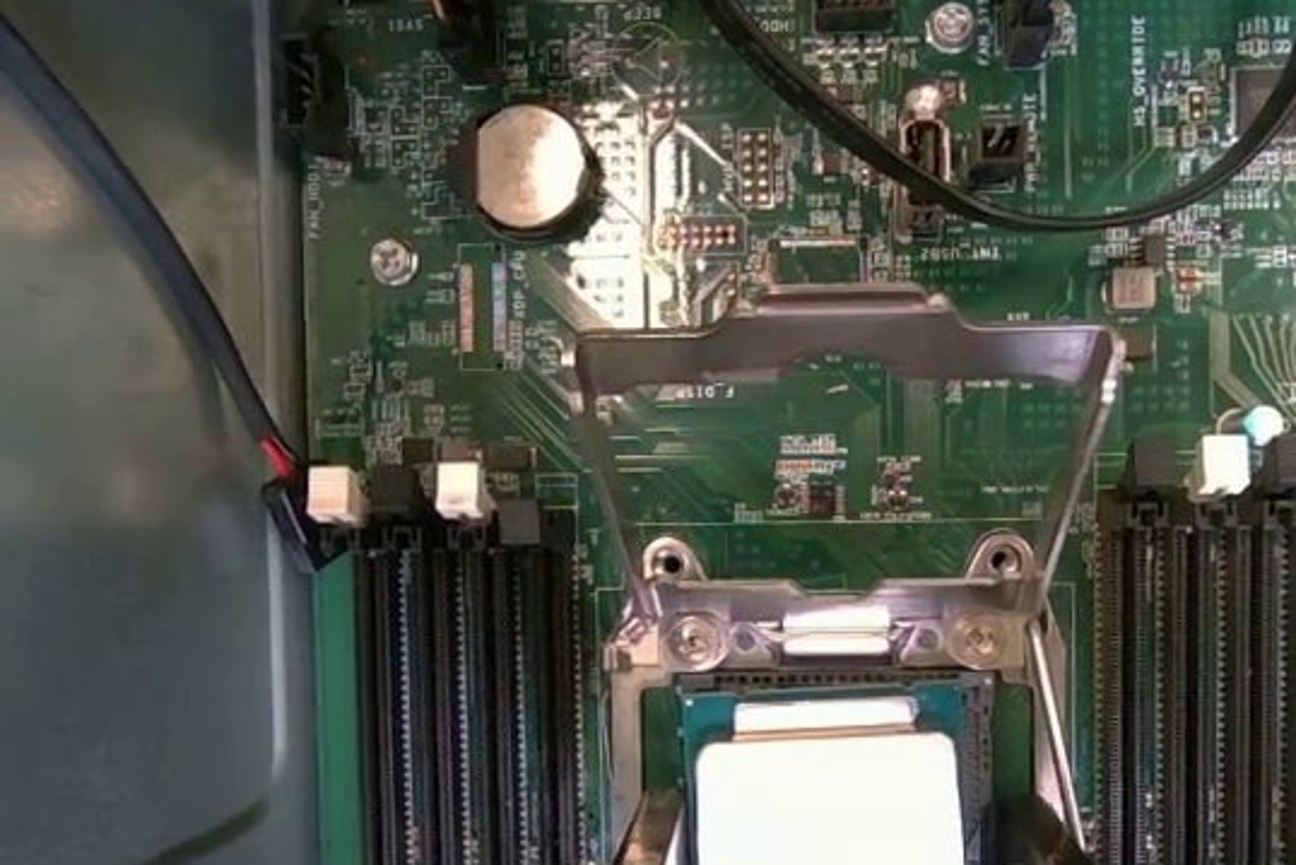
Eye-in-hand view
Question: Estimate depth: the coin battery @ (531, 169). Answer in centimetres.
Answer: 15.7cm

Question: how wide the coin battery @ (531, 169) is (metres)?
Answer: 0.024m

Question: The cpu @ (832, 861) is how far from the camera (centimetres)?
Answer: 15.4cm

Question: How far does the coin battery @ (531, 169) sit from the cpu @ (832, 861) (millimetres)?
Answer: 124mm

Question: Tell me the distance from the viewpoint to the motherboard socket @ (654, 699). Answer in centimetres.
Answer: 16.1cm

